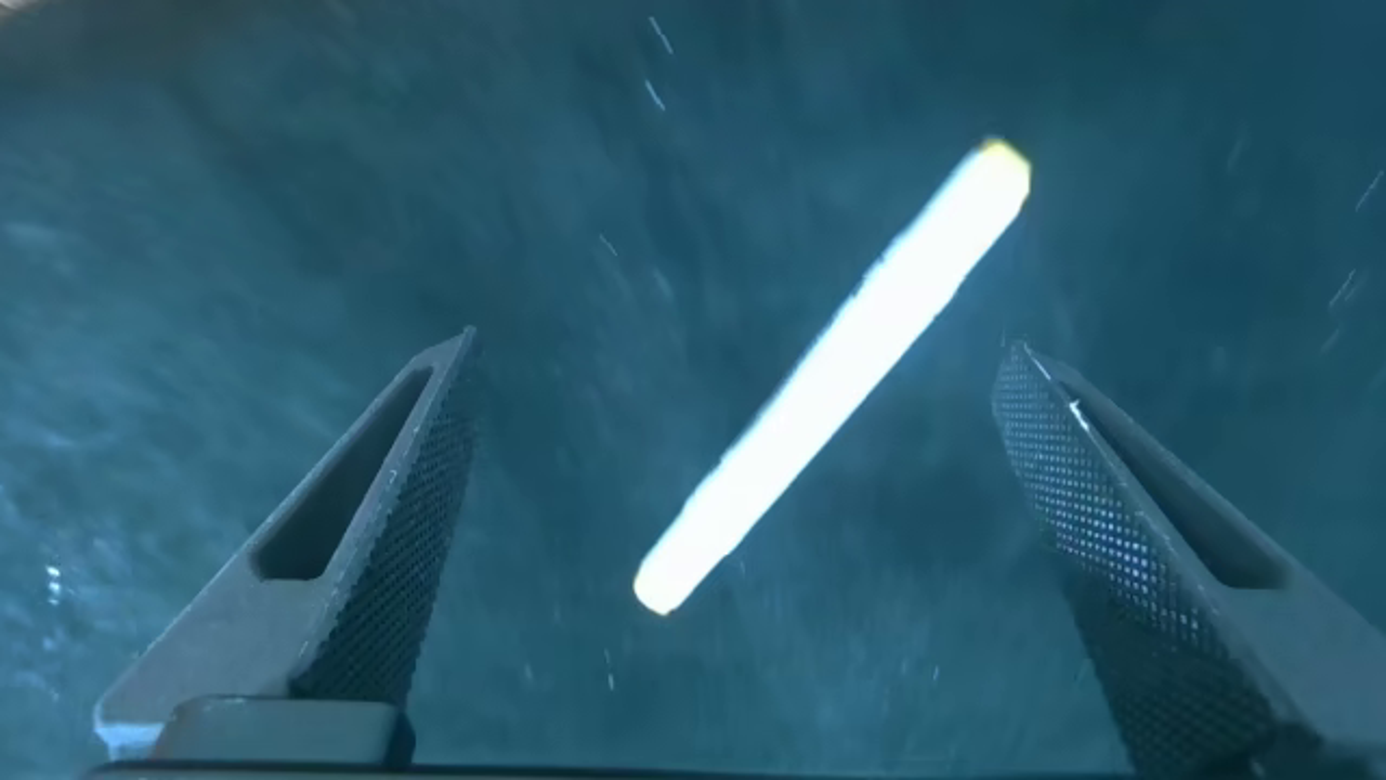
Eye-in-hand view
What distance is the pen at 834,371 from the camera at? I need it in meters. Looks like 0.181 m.
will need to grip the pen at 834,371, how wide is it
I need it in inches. Roughly 0.8 in.
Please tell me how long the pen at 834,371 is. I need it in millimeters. around 155 mm
